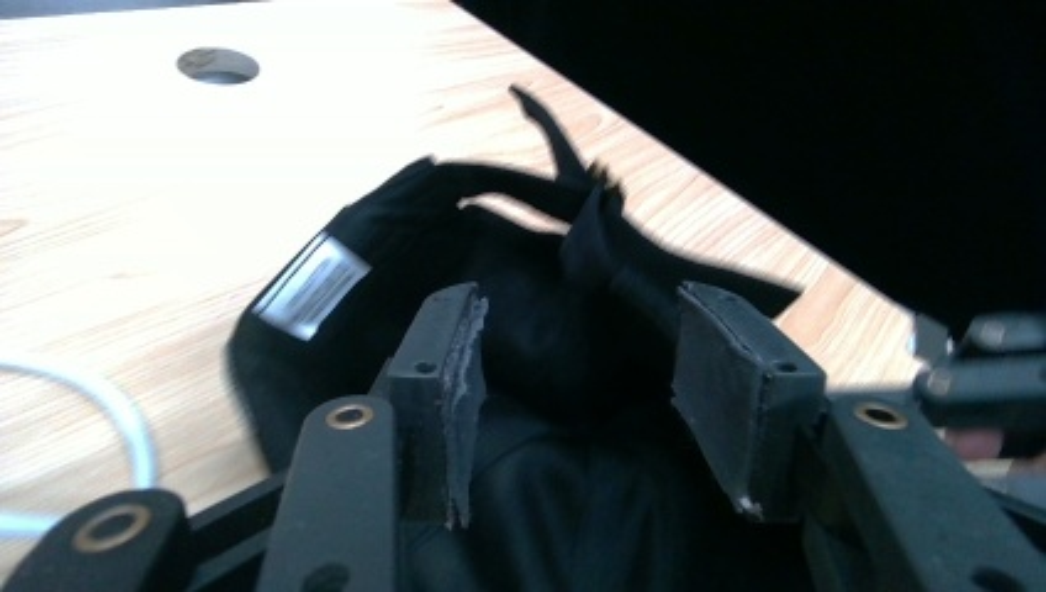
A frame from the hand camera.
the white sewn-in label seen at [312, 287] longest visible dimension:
3.2 centimetres
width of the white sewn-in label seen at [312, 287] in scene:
1.8 centimetres
